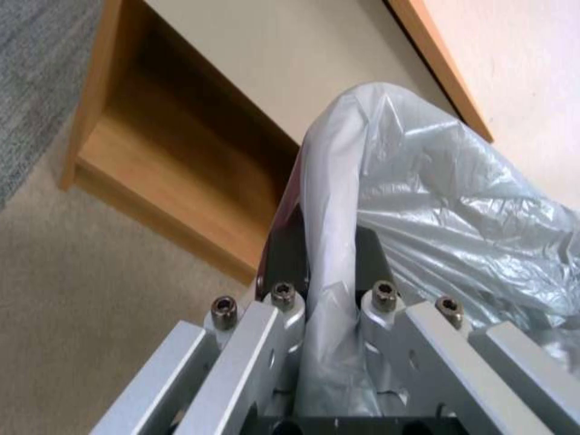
- depth reading for the garbage bag at (x=434, y=199): 17 cm.
- depth reading for the point at (x=424, y=208): 17 cm.
- depth reading for the point at (x=248, y=24): 29 cm.
- depth reading for the point at (x=368, y=46): 29 cm.
